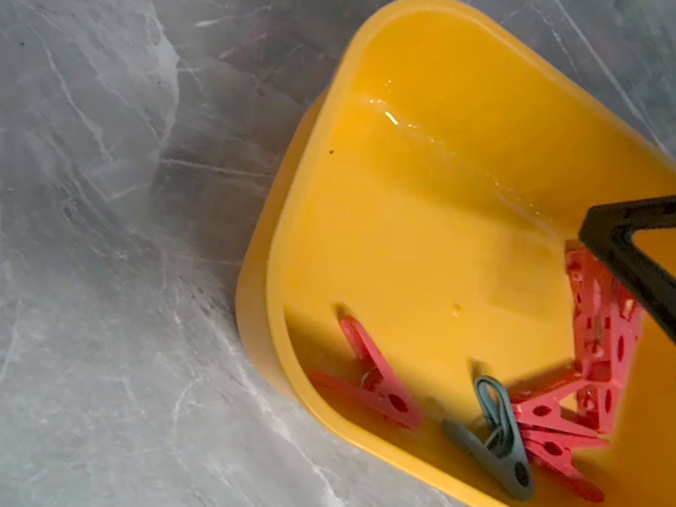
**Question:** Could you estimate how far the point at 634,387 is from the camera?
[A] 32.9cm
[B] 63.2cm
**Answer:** [A]

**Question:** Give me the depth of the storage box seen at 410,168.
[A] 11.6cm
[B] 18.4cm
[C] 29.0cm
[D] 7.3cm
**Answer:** [C]

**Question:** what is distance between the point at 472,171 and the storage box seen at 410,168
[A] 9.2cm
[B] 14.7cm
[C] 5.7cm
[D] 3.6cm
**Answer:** [D]

